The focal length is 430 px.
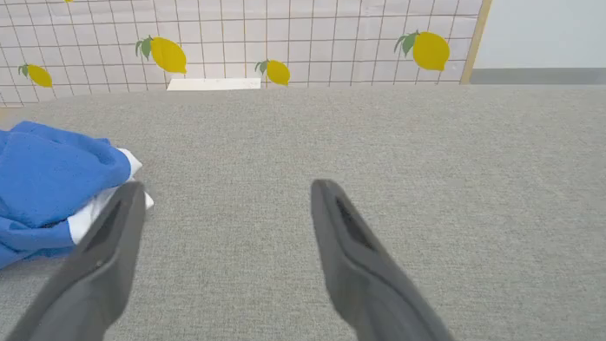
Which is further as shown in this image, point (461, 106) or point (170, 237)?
point (461, 106)

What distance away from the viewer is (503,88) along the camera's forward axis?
51.5cm

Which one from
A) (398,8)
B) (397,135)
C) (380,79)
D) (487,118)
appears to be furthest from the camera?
(380,79)

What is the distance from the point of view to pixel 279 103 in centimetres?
45.5

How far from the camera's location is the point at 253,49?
944 mm

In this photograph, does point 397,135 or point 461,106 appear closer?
point 397,135

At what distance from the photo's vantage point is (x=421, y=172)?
0.36 meters

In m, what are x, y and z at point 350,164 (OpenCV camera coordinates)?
(0.037, -0.006, 0.360)

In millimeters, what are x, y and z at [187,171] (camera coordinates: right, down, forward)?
(-95, 0, 342)

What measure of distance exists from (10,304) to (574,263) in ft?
1.16

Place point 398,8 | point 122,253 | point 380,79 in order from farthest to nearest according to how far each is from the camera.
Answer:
point 380,79 > point 398,8 > point 122,253

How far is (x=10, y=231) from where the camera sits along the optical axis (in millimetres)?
219

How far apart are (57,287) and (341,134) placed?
345 millimetres

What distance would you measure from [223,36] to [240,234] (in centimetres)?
72.6

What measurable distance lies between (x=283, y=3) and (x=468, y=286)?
2.483 feet

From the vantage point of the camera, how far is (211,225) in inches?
11.63

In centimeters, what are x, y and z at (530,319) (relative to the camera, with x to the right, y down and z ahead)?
(12.4, 8.2, 26.2)

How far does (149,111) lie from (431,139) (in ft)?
0.91

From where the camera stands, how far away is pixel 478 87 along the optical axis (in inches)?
20.18

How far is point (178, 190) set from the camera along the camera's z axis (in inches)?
12.73

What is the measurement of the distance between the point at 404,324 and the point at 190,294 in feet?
0.67

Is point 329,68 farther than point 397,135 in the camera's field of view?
Yes

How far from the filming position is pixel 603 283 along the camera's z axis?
28.6cm
